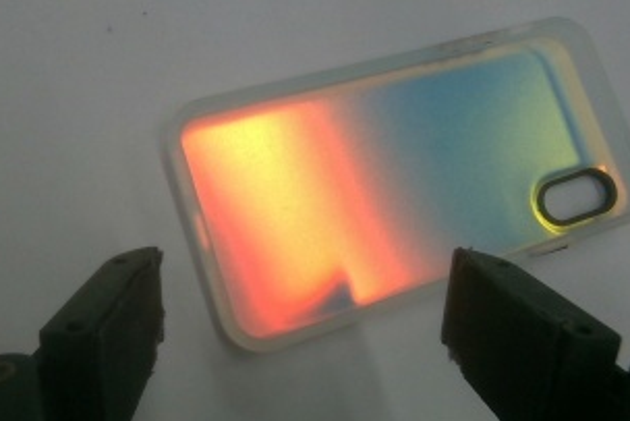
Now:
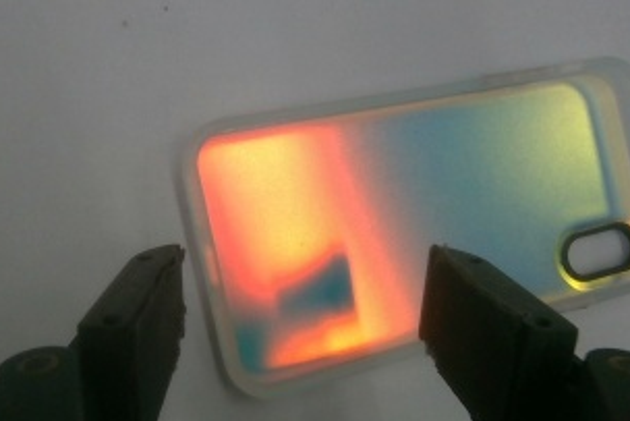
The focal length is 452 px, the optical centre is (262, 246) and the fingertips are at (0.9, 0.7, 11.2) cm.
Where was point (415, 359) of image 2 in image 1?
[413, 310]
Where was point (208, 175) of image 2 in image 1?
[192, 151]
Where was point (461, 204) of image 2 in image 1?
[434, 163]
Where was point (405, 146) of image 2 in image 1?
[375, 114]
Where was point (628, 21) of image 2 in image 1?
out of view
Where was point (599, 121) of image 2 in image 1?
[558, 78]
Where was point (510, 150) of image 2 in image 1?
[477, 111]
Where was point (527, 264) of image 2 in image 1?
[504, 215]
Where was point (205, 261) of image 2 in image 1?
[195, 229]
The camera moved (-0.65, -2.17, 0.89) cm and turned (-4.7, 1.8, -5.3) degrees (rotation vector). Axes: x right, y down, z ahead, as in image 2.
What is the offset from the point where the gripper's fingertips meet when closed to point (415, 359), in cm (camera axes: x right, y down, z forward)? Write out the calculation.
Same point in image 1: (413, 310)
Lens distortion: small
Corrected for the turn = (413, 310) rotated by (4.7, -1.8, 5.3) degrees = (391, 285)
Shift in y = 285 - 359 = -74 px
Pixels from centre = 285 - 246 = 39 px
Depth = (focal length × move down - pixels from centre × move ahead) / shift = (452 × (-2.17) - 39 × 0.89) / (-74) = (-980.84 - 34.71) / (-74) = -1015.55 / (-74) = 13.7 cm
Right of the camera = (x - centre x) × depth / focal length = (415 - 262) × 13.7 / 452 = 4.6 cm
Down from the camera = (y - centre y) × depth / focal length = (359 - 246) × 13.7 / 452 = 3.4 cm
From the fingertips = (right, down, depth) - fingertips = (4.6, 3.4, 13.7) - (0.9, 0.7, 11.2) = (3.7, 2.7, 2.5) cm
Between the fingers? no
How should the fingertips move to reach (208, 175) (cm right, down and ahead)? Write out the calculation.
Same point in image 1: (192, 151)
Lens distortion: small
Corrected for the turn = (192, 151) rotated by (4.7, -1.8, 5.3) degrees = (187, 104)
Shift in y = 104 - 175 = -71 px
Pixels from centre = 104 - 246 = -142 px
Depth = (focal length × move down - pixels from centre × move ahead) / shift = (452 × (-2.17) - (-142) × 0.89) / (-71) = (-980.84 - (-126.38)) / (-71) = -854.46 / (-71) = 12.0 cm
Right of the camera = (x - centre x) × depth / focal length = (208 - 262) × 12.0 / 452 = -1.4 cm
Down from the camera = (y - centre y) × depth / focal length = (175 - 246) × 12.0 / 452 = -1.9 cm
From the fingertips = (right, down, depth) - fingertips = (-1.4, -1.9, 12.0) - (0.9, 0.7, 11.2) = (-2.3, -2.6, 0.8) cm
Between the fingers? no
